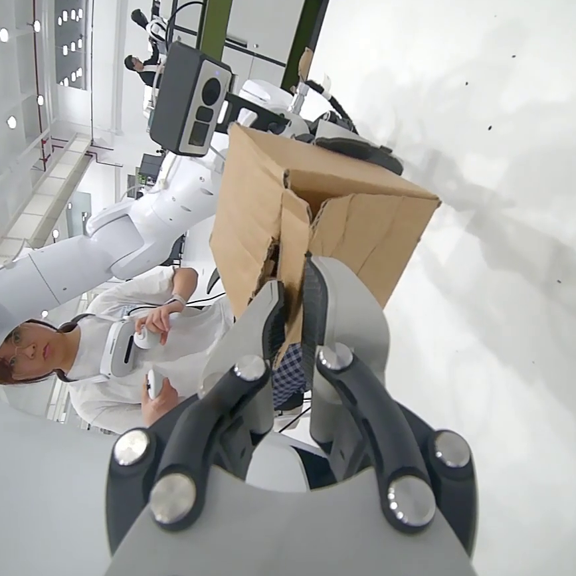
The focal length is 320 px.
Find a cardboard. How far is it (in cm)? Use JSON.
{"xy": [291, 199], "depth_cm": 12.8}
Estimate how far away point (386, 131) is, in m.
0.36
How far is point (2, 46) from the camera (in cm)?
428.9
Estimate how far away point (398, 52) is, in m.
0.34
